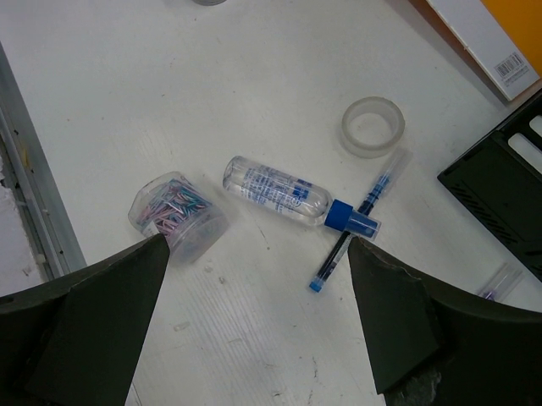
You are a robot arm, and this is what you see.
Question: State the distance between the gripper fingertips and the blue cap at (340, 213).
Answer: My estimate: 12.1cm.

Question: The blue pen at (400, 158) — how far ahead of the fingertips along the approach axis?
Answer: 13.2cm more.

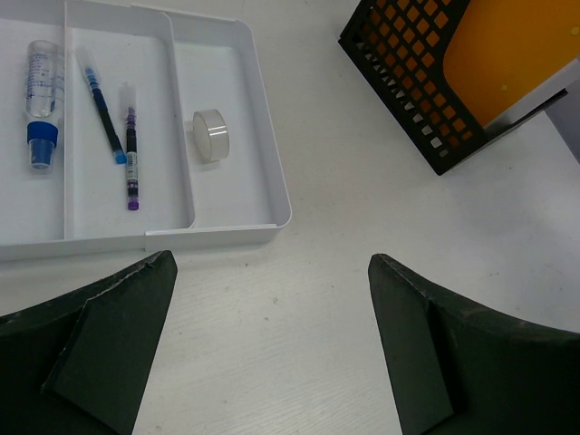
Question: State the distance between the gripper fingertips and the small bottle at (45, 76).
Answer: My estimate: 31.2cm.

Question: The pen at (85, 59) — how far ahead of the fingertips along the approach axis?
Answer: 28.1cm more.

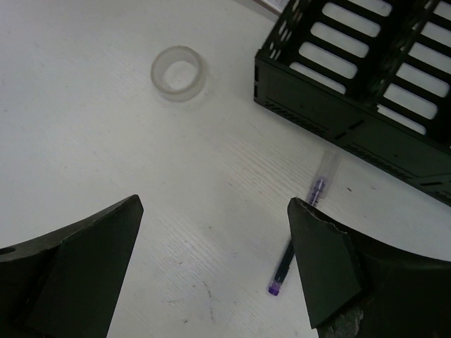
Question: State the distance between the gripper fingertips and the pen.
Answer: My estimate: 14.9cm.

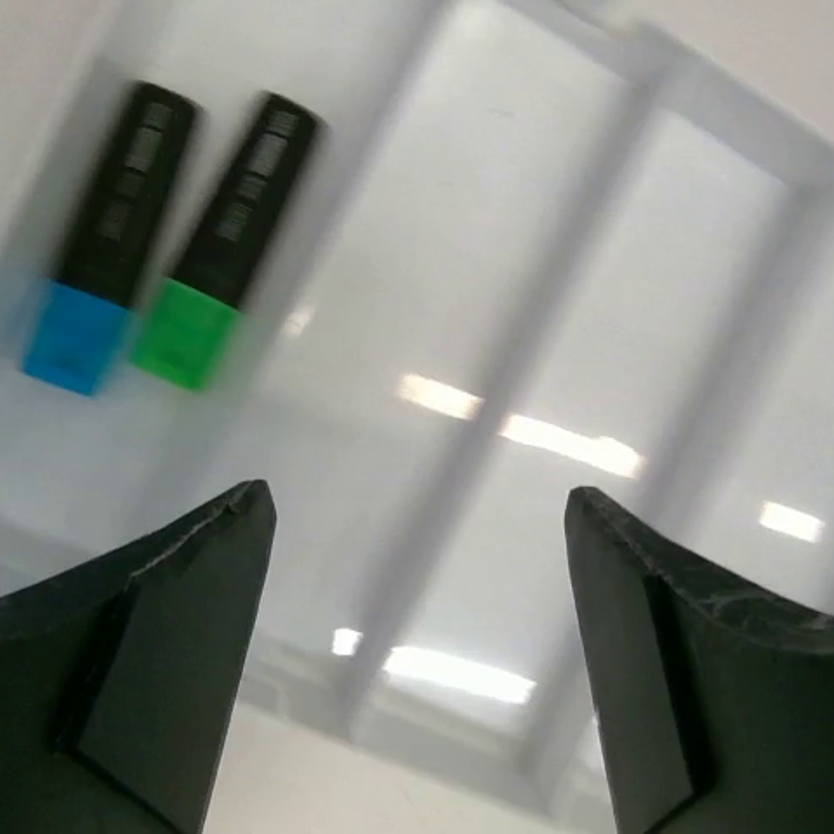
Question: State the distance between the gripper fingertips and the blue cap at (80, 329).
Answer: My estimate: 13.6cm.

